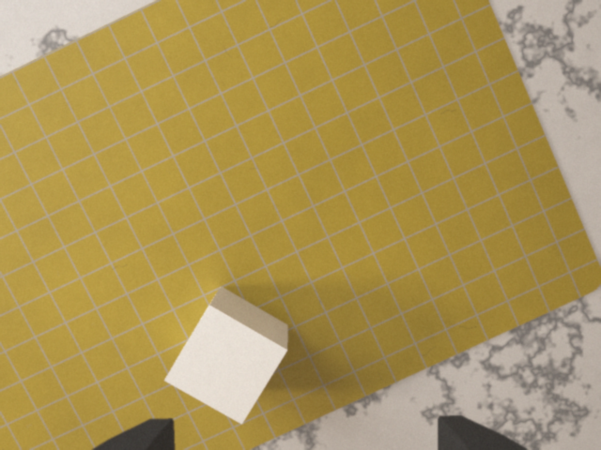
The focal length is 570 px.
the cube @ column 230, row 355 or point column 342, row 394 farther away = Point column 342, row 394
direct distance point column 370, row 337–the cube @ column 230, row 355 = 0.071 metres
camera range to point column 411, row 392 = 0.265 metres
depth at point column 38, row 37 = 0.246 metres
